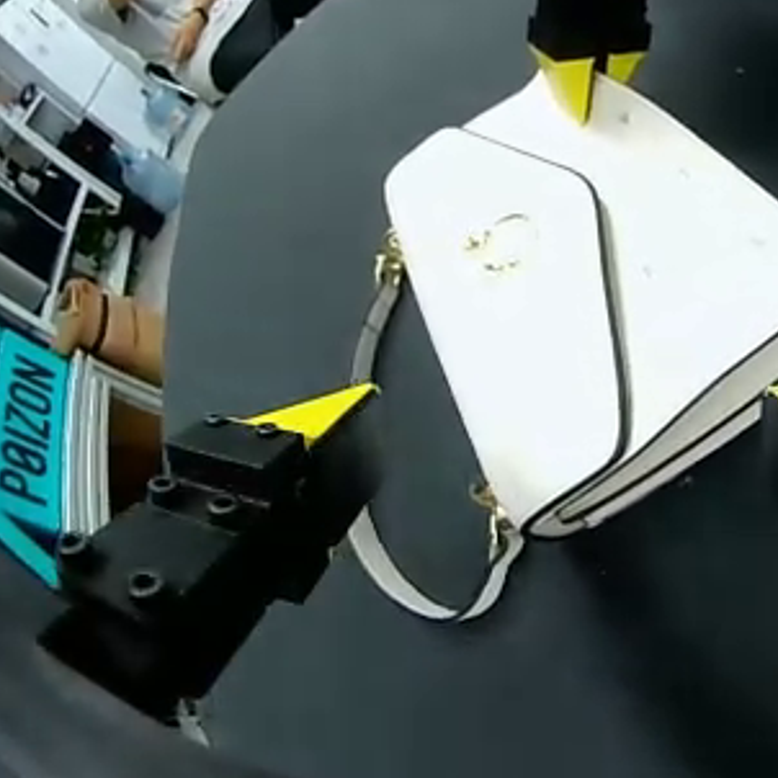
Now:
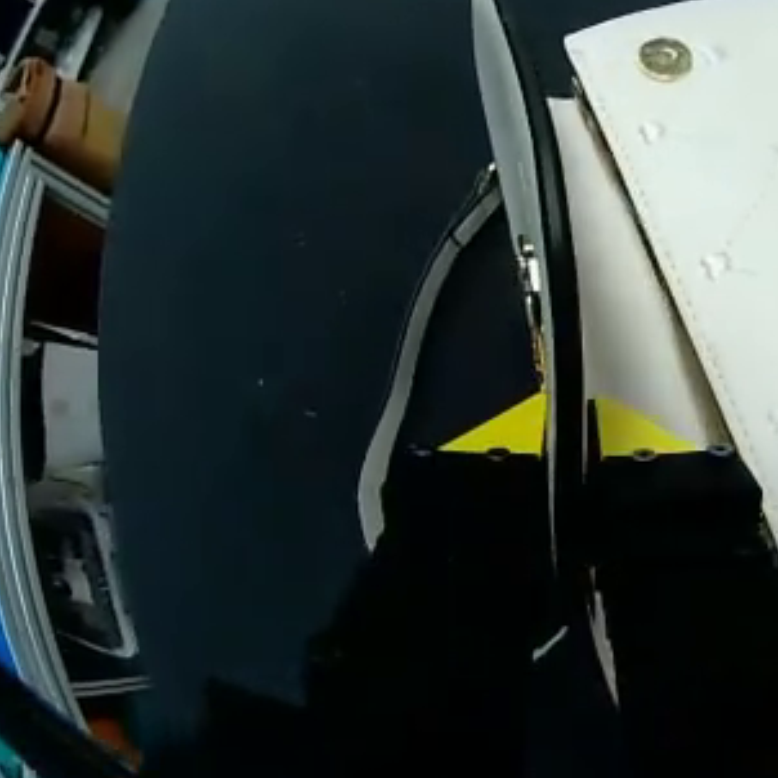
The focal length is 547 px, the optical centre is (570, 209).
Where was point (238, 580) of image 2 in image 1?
[264, 619]
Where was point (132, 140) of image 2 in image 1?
[168, 334]
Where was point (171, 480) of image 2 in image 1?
hidden
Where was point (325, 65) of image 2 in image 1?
[288, 242]
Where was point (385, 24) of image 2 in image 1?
[320, 203]
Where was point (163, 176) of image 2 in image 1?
[194, 346]
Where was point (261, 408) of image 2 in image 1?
hidden
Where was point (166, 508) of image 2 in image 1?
hidden
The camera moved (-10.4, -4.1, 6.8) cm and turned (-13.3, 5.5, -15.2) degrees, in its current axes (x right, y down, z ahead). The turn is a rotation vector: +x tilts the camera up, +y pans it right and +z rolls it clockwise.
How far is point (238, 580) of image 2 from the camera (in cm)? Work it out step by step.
Match in image 1: (264, 619)
Lens distortion: too large to triangulate
Depth by eye ≈ 17.7 cm
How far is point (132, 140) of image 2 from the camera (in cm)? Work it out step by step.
Match in image 1: (168, 334)
Lens distortion: too large to triangulate
Depth by eye ≈ 33.3 cm
